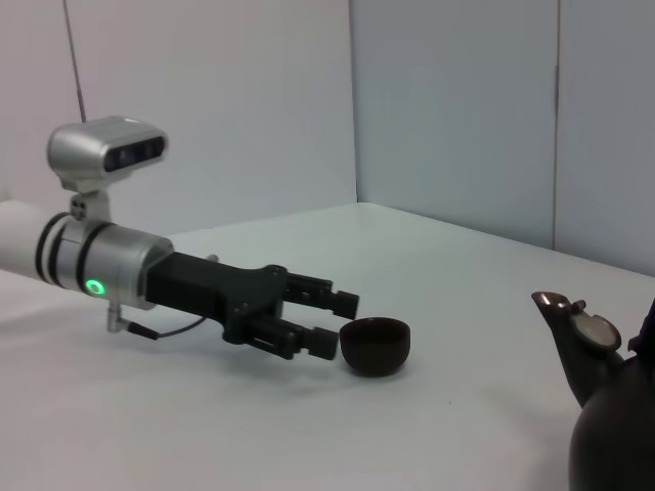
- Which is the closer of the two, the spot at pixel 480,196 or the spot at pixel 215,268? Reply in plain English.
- The spot at pixel 480,196 and the spot at pixel 215,268 differ in depth, and the closer of them is the spot at pixel 215,268.
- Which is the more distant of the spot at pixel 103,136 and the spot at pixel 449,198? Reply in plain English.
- Ranking the spot at pixel 103,136 and the spot at pixel 449,198 by depth, the farther comes out as the spot at pixel 449,198.
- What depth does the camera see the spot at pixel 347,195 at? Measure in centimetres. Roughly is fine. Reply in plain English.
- The distance between the camera and the spot at pixel 347,195 comes out to 99 cm.
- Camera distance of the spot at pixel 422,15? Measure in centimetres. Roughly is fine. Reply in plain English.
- The spot at pixel 422,15 sits 80 cm from the camera.
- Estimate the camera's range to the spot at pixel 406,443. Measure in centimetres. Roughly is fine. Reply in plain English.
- Seen from the camera, the spot at pixel 406,443 lies at a depth of 36 cm.
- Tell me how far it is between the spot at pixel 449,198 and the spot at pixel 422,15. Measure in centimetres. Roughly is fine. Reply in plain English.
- The spot at pixel 449,198 and the spot at pixel 422,15 sit about 24 cm from each other.
